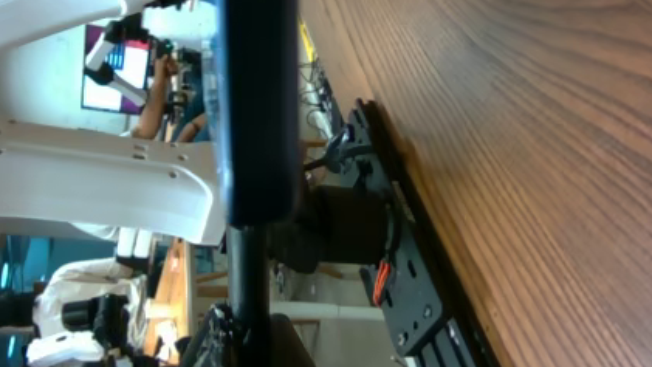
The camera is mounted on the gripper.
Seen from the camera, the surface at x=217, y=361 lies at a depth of 7.1 cm.
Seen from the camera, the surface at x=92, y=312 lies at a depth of 113.6 cm.
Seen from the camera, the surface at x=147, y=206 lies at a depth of 32.6 cm.
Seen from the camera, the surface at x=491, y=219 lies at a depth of 35.9 cm.
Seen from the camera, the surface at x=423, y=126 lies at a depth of 44.6 cm.
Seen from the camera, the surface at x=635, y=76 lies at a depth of 27.4 cm.
